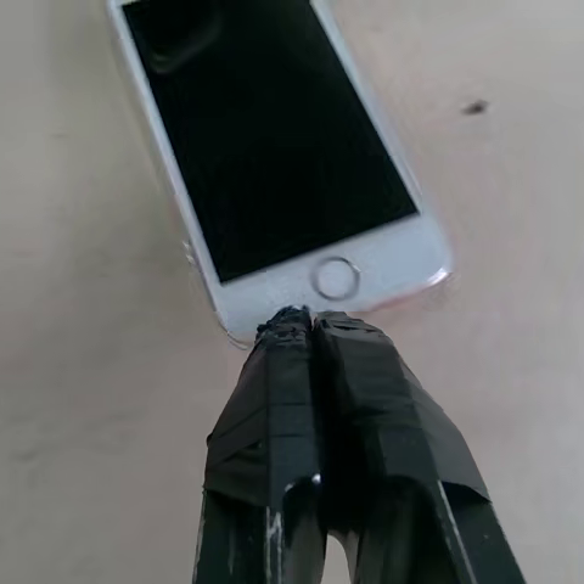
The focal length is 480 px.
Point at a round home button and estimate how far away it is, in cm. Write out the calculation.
Pixel: (335, 276)
Edge pixels: (312, 278), (359, 278)
Apparent size = 359 - 312 = 47 px
Actual size ≈ 1.2 cm
Distance = focal length × actual size / apparent size = 480 × 1.2 / 47 = 12.3 cm
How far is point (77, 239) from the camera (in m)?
0.130
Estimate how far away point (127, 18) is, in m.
0.139
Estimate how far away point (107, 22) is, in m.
0.144
